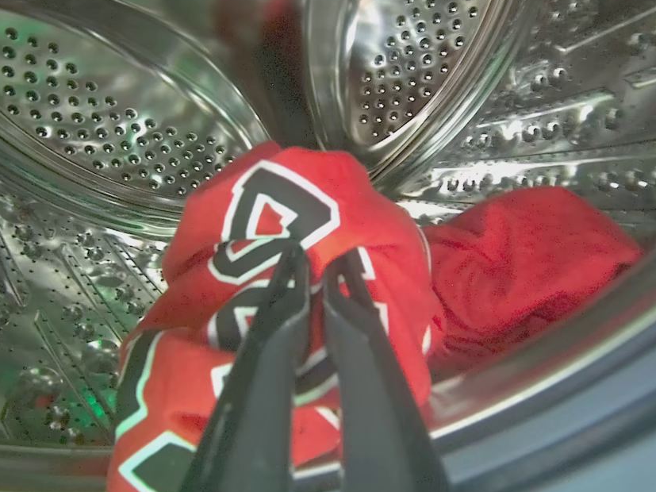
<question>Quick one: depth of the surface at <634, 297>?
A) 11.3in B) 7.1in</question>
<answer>B</answer>
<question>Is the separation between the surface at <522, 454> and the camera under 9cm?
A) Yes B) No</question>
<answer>B</answer>
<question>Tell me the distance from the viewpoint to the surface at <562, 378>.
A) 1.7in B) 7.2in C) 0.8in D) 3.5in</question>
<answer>B</answer>
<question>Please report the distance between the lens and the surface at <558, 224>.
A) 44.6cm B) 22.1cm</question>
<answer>B</answer>
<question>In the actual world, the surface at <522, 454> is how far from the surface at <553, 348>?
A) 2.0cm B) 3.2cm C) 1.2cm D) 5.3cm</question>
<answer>D</answer>
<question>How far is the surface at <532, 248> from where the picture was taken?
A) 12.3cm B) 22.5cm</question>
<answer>B</answer>
